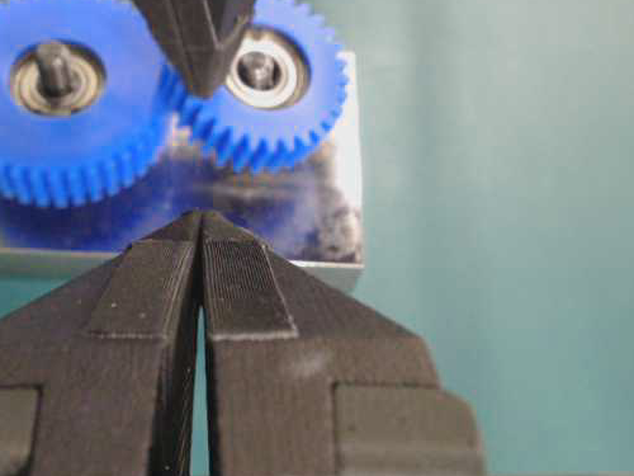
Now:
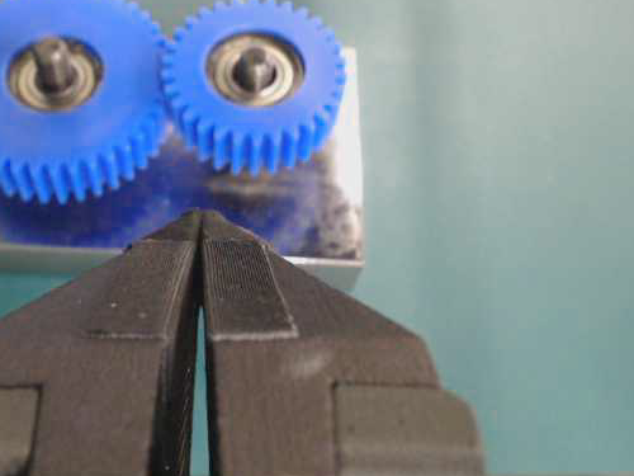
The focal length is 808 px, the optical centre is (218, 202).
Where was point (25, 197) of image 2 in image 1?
[26, 200]
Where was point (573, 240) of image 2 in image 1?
[572, 242]
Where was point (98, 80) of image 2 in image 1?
[100, 85]
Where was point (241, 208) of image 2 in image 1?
[242, 211]
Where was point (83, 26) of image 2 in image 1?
[84, 30]
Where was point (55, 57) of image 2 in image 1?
[56, 62]
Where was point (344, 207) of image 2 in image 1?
[343, 210]
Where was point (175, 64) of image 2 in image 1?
moved
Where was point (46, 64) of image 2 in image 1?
[48, 69]
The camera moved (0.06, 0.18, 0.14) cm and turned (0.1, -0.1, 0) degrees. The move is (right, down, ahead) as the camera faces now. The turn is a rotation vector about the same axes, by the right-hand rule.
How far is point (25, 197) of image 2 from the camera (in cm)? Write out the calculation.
In image 1: (26, 200)
Lens distortion: small
Without the rotation = (26, 200) rotated by (-0.1, 0.1, 0) degrees = (27, 201)
Shift in y = 201 - 197 = 4 px, too small to triangulate
Estimated depth ≈ 25.2 cm
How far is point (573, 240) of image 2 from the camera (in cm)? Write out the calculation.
In image 1: (572, 242)
Lens distortion: small
Without the rotation = (572, 242) rotated by (-0.1, 0.1, 0) degrees = (574, 243)
Shift in y = 243 - 240 = 3 px, too small to triangulate
Estimated depth ≈ 30.0 cm
